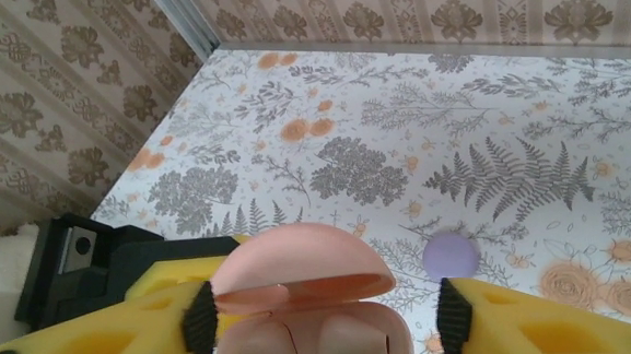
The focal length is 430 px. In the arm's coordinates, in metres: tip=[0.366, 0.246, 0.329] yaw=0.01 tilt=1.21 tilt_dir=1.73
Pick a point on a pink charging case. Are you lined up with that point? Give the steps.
Pink charging case: at (314, 340)
Spot straight below the gripper: (345, 316)
Error right in the image ≈ -0.008 m
Error up in the image ≈ -0.004 m
Image right, in the arm's axes = (cos(yaw), sin(yaw)) = (cos(0.01), sin(0.01)) = (1.000, 0.010)
Image up, in the arm's axes = (-sin(yaw), cos(yaw)) = (-0.010, 1.000)
Move = error right × image right + error up × image up = -0.008 × (1.000, 0.010) + (-0.004) × (-0.010, 1.000) = (-0.008, -0.004) m
New position = tip + move = (0.366, 0.246) + (-0.008, -0.004) = (0.358, 0.242) m
Distance to move = √((-0.008)² + (-0.004)²) = 0.009 m
Lined up (within 0.02 m)? 0.009 < 0.02, so yes
